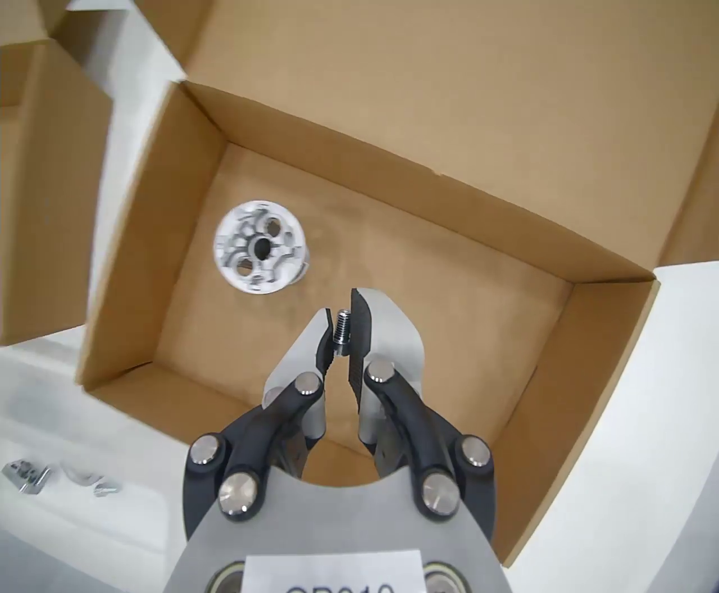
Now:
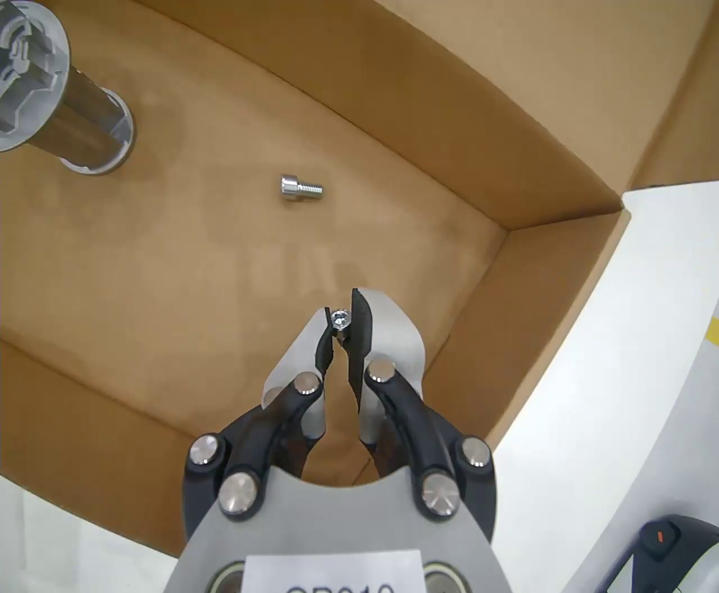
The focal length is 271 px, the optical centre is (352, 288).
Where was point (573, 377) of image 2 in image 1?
[643, 388]
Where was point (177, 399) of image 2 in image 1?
[348, 422]
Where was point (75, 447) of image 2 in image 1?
hidden
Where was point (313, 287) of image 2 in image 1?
[436, 338]
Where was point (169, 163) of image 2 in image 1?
[336, 267]
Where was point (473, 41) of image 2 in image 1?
[545, 200]
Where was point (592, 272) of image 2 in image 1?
[640, 320]
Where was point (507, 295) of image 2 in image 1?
[581, 334]
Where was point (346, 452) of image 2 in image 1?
hidden
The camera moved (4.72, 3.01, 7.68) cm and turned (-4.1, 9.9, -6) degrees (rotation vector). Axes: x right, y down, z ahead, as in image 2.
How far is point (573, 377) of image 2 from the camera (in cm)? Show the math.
In image 1: (643, 388)
Lens distortion: too large to triangulate
Depth ~ 17.8 cm
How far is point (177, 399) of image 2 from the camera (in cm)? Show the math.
In image 1: (348, 422)
Lens distortion: small
Without the rotation = (348, 422) rotated by (4.1, -9.9, 6) degrees = (289, 398)
Disparity in x = 289 - 177 = 112 px
Pixels from centre = 289 - 352 = -63 px
Depth = (focal length * move right - pixels from centre * move ahead) / disparity = (271 * 4.72 - (-63) * 7.68) / 112 = (1279.12 - (-483.84)) / 112 = 1762.96 / 112 = 15.7 cm
